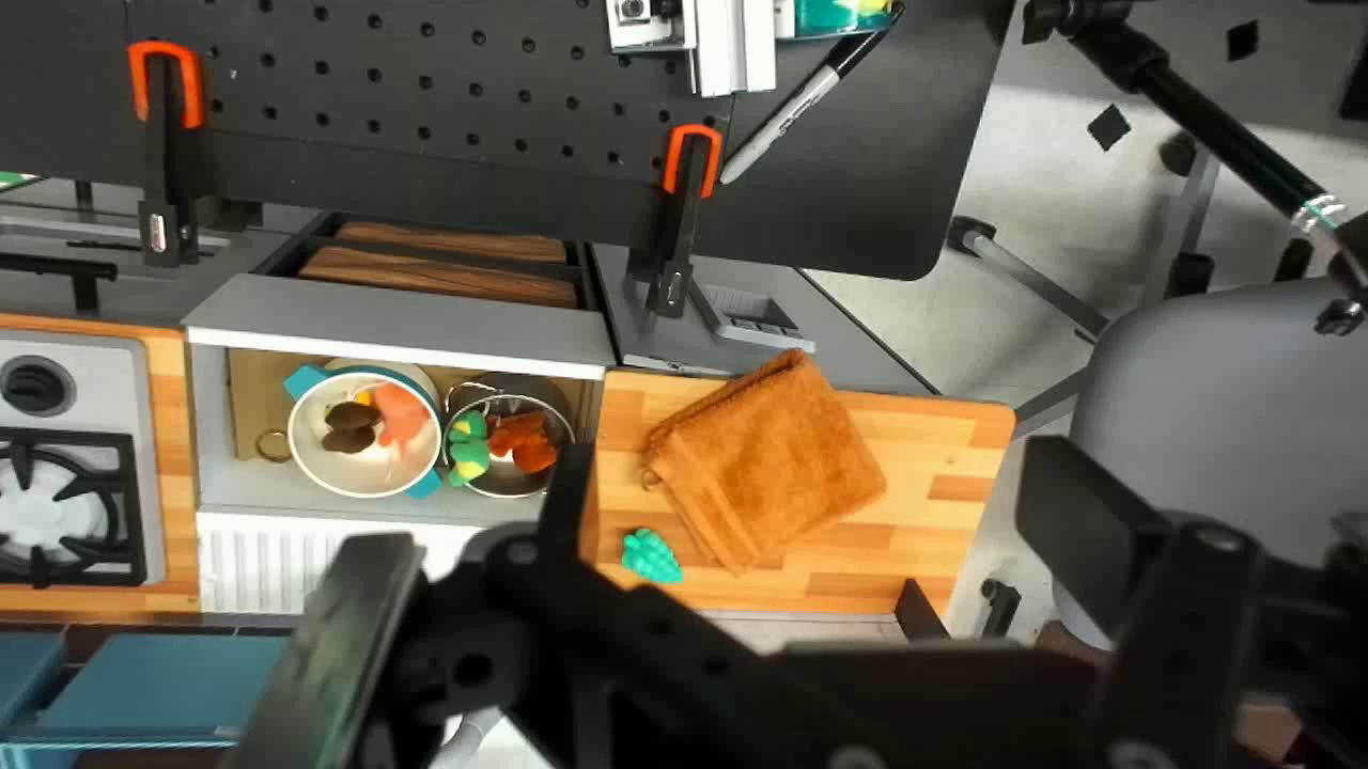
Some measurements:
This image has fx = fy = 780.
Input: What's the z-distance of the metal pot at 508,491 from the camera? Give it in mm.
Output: 747 mm
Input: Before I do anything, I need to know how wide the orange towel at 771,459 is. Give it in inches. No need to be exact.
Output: 7 in
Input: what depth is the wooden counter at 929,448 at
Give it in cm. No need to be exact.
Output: 74 cm
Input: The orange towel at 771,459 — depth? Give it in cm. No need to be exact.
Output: 69 cm
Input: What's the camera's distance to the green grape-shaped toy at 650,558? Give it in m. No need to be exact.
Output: 0.70 m
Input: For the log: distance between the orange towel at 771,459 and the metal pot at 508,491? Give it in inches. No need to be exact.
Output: 10 in
